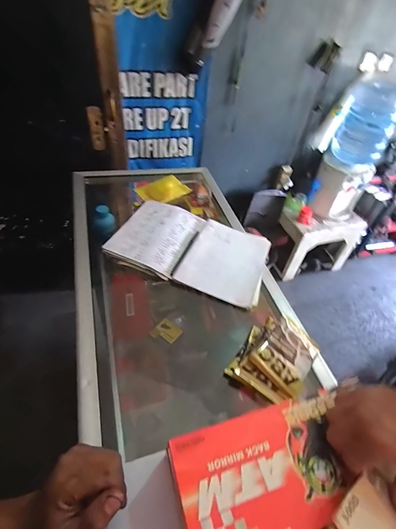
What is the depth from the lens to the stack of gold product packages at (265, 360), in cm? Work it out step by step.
Edge pixels: (295, 325), (256, 392)
True size parallel to the image plane ≈ 12.3 cm
Apparent size = sqrt((295 - 256)^2 + (392 - 325)^2) = 78 px
Focal length ≈ 290 px
Depth = focal length * true size / apparent size = 290 * 12.3 / 78 = 45.7 cm
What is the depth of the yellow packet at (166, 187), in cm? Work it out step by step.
Edge pixels: (134, 190), (192, 191)
True size parallel to the image plane ≈ 15.9 cm
Apparent size = sqrt((192 - 134)^2 + (191 - 190)^2) = 58 px
Depth = focal length * true size / apparent size = 290 * 15.9 / 58 = 79.5 cm
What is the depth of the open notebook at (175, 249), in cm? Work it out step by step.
Edge pixels: (102, 245), (257, 303)
True size parallel to the image plane ≈ 36.6 cm
Apparent size = sqrt((257 - 102)^2 + (303 - 245)^2) = 165 px
Depth = focal length * true size / apparent size = 290 * 36.6 / 165 = 64.3 cm
